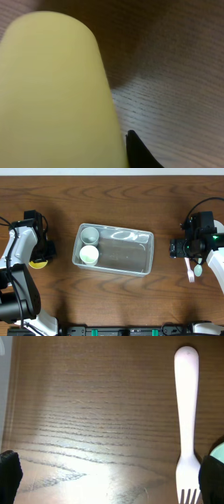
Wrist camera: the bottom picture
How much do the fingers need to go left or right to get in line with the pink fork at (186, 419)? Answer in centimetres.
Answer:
Right: 7.6 cm.
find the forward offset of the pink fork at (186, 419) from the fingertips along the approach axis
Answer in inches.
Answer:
4.3 in.
